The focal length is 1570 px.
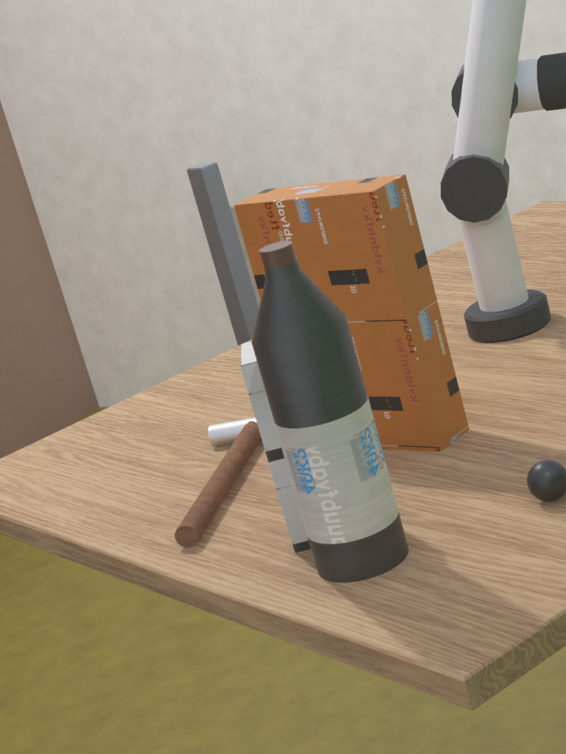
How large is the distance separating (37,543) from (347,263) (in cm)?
48.9

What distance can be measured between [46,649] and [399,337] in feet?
7.167

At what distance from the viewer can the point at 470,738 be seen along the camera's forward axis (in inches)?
109.47

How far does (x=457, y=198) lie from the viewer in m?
1.927

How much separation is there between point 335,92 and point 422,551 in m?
3.101

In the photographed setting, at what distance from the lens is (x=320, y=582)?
1.447 metres

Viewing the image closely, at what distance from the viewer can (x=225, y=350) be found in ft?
16.323

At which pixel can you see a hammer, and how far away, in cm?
(221, 477), 171.4 cm

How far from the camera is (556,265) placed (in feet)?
7.342

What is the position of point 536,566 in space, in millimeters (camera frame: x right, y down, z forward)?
(220, 164, 1361)

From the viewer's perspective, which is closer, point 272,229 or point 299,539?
point 299,539

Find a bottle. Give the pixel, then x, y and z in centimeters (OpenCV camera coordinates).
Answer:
(325, 425), at (3.7, 4.3, 138.3)

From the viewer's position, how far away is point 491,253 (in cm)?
195.7

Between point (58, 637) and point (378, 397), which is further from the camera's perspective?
point (58, 637)

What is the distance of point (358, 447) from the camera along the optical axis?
1.398 metres

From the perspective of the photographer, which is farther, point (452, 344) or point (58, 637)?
point (58, 637)

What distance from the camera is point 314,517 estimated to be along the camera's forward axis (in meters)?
1.422

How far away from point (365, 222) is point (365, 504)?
0.342 m

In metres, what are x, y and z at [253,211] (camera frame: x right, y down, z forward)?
(-0.033, -0.180, 1.711)
